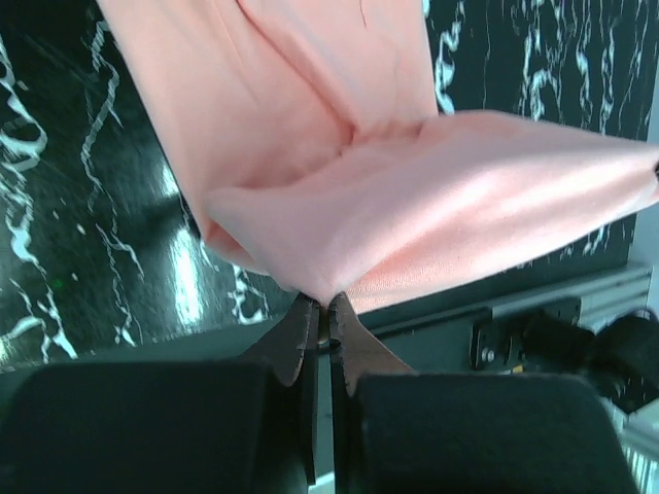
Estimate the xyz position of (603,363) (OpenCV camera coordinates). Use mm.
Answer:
(265, 110, 386)

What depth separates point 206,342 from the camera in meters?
0.295

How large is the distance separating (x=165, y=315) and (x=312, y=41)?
21.5 cm

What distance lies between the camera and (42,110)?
22.5 cm

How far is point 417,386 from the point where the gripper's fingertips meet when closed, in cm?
11.0

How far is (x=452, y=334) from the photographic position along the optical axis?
42.4cm

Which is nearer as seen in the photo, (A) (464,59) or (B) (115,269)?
(B) (115,269)

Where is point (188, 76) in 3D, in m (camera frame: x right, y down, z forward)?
(-0.087, -0.107, 0.245)

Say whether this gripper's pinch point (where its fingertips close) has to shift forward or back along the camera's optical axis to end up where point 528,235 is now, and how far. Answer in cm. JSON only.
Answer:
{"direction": "forward", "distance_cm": 4.6}

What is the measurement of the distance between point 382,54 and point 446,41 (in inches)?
3.32

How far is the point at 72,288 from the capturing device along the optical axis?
24.7 centimetres

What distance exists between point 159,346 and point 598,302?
1.895 ft

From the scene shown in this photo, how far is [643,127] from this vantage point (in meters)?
0.551

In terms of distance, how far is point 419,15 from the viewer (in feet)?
1.074

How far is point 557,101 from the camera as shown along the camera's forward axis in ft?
1.475

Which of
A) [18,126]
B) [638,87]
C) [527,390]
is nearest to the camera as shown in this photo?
[527,390]

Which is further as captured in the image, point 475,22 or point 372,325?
point 475,22

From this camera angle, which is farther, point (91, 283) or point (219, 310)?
point (219, 310)

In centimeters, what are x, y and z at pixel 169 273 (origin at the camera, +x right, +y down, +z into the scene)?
(-11.1, 1.5, 27.4)

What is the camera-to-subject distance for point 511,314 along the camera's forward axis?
46.1 centimetres

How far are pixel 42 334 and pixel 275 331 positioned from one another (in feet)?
0.715

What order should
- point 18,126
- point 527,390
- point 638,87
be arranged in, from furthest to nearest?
point 638,87 → point 18,126 → point 527,390

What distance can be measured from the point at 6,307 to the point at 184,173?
0.129m

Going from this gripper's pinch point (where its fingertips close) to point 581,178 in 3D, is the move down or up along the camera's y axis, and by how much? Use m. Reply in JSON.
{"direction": "up", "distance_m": 0.055}

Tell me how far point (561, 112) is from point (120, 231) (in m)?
0.471

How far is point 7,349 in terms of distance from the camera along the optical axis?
0.235 m

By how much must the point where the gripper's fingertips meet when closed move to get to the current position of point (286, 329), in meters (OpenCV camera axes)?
(-0.009, 0.001, -0.047)
